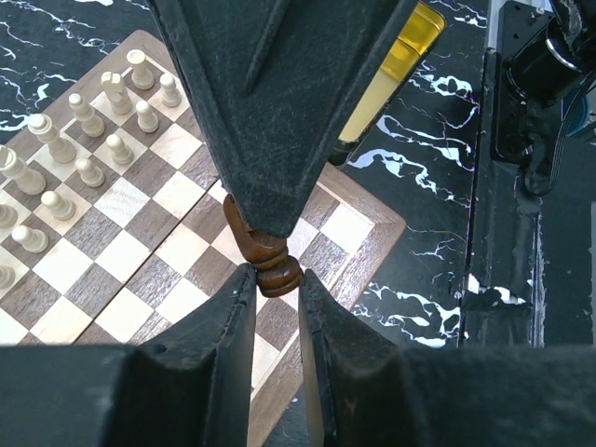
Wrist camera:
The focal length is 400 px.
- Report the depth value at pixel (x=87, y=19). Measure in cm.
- 36.6 cm
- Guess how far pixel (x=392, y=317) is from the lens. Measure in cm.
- 33.5 cm
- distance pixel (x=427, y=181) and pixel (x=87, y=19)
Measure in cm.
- 35.1 cm
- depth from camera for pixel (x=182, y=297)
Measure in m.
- 0.286 m
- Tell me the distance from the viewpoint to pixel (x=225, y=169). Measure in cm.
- 9.2 cm
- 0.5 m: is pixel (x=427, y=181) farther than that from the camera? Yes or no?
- no
